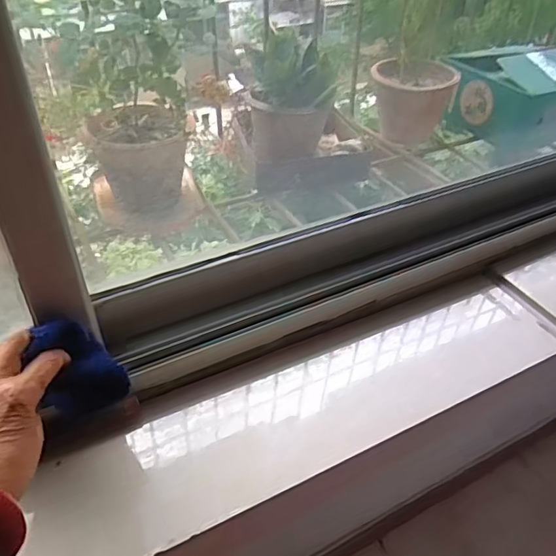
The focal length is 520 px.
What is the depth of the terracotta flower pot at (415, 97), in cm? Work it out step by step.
Edges: (370, 75), (460, 75)
True size: about 18.7 cm
Size in pixels = 460 - 370 = 90 px
Depth = focal length * true size / size in pixels = 520 * 18.7 / 90 = 108.0 cm
